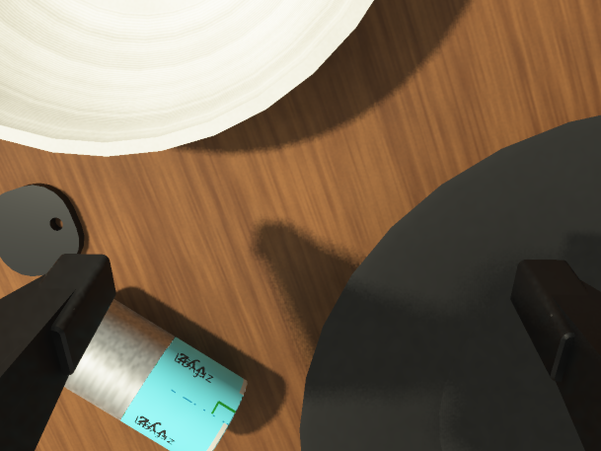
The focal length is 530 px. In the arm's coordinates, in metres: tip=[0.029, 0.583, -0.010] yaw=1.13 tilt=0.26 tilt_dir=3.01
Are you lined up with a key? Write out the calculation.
Key: at (29, 230)
Spot straight below the gripper: (327, 213)
Offset right in the picture: about -0.087 m
Offset up in the picture: about -0.007 m
Picture right, in the arm's axes = (cos(yaw), sin(yaw)) = (cos(1.13), sin(1.13)) = (0.427, 0.904)
Picture up, in the arm's axes = (-sin(yaw), cos(yaw)) = (-0.904, 0.427)
Move = offset right * picture right + offset up * picture up = -0.087 * (0.427, 0.904) + (-0.007) * (-0.904, 0.427) = (-0.031, -0.082) m
New position = tip + move = (0.029, 0.583) + (-0.031, -0.082) = (-0.002, 0.501) m
Length of the move = sqrt((-0.031)^2 + (-0.082)^2) = 0.088 m
Lined up (within 0.02 m)? 0.088 >= 0.02, so no
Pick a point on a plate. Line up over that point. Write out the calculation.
Plate: at (451, 312)
Spot straight below the gripper: (327, 213)
Offset right in the picture: about 0.035 m
Offset up in the picture: about -0.025 m
Picture right, in the arm's axes = (cos(yaw), sin(yaw)) = (cos(1.13), sin(1.13)) = (0.427, 0.904)
Picture up, in the arm's axes = (-sin(yaw), cos(yaw)) = (-0.904, 0.427)
Move = offset right * picture right + offset up * picture up = 0.035 * (0.427, 0.904) + (-0.025) * (-0.904, 0.427) = (0.038, 0.021) m
New position = tip + move = (0.029, 0.583) + (0.038, 0.021) = (0.067, 0.604) m
Length of the move = sqrt(0.038^2 + 0.021^2) = 0.043 m
Lined up before moving (within 0.02 m)? 0.043 >= 0.02, so no
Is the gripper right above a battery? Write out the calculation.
Battery: at (157, 383)
Spot straight below the gripper: (327, 213)
Offset right in the picture: about -0.043 m
Offset up in the picture: about -0.041 m
Picture right, in the arm's axes = (cos(yaw), sin(yaw)) = (cos(1.13), sin(1.13)) = (0.427, 0.904)
Picture up, in the arm's axes = (-sin(yaw), cos(yaw)) = (-0.904, 0.427)
Move = offset right * picture right + offset up * picture up = -0.043 * (0.427, 0.904) + (-0.041) * (-0.904, 0.427) = (0.019, -0.056) m
New position = tip + move = (0.029, 0.583) + (0.019, -0.056) = (0.048, 0.527) m
Length of the move = sqrt(0.019^2 + (-0.056)^2) = 0.059 m
Lined up (within 0.02 m)? 0.059 >= 0.02, so no
